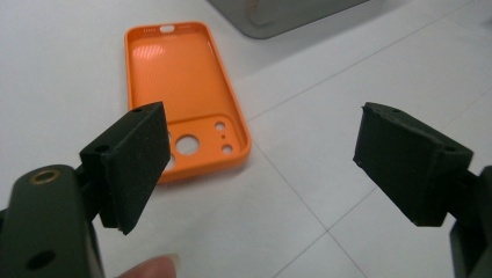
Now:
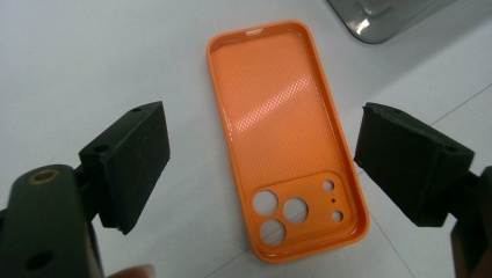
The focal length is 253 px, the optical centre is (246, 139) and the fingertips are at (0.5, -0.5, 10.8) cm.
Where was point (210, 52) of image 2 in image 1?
[128, 38]
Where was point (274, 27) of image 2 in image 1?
[183, 25]
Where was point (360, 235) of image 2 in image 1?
[243, 157]
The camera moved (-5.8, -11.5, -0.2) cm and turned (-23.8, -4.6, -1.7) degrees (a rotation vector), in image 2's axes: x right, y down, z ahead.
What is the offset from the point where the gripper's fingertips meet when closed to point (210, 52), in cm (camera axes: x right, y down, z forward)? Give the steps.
In image 1: (128, 38)
Lens distortion: small
With the camera's turn undone = (128, 38) rotated by (23.8, 4.6, 1.7) degrees = (125, -115)
Parallax in y = -115 - 52 = -167 px
Pixels from centre = -115 - 139 = -254 px
Depth = (focal length × move down - pixels from centre × move ahead) / parallax = (253 × (-11.5) - (-254) × (-0.2)) / (-167) = (-2909.5 - 50.8) / (-167) = -2960.3 / (-167) = 17.7 cm
Right of the camera = (x - centre x) × depth / focal length = (210 - 246) × 17.7 / 253 = -2.5 cm
Down from the camera = (y - centre y) × depth / focal length = (52 - 139) × 17.7 / 253 = -6.1 cm
Offset = (right, down, depth) - fingertips = (-2.5, -6.1, 17.7) - (0.5, -0.5, 10.8) = (-3.0, -5.6, 6.9) cm
Between the fingers? no
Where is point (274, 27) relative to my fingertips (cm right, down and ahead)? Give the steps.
In image 1: (183, 25)
Lens distortion: small
With the camera's turn undone = (183, 25) rotated by (23.8, 4.6, 1.7) degrees = (192, -140)
Parallax in y = -140 - 27 = -167 px
Pixels from centre = -140 - 139 = -279 px
Depth = (focal length × move down - pixels from centre × move ahead) / parallax = (253 × (-11.5) - (-279) × (-0.2)) / (-167) = (-2909.5 - 55.8) / (-167) = -2965.3 / (-167) = 17.8 cm
Right of the camera = (x - centre x) × depth / focal length = (274 - 246) × 17.8 / 253 = 2.0 cm
Down from the camera = (y - centre y) × depth / focal length = (27 - 139) × 17.8 / 253 = -7.9 cm
Offset = (right, down, depth) - fingertips = (2.0, -7.9, 17.8) - (0.5, -0.5, 10.8) = (1.5, -7.4, 7.0) cm
Between the fingers? no
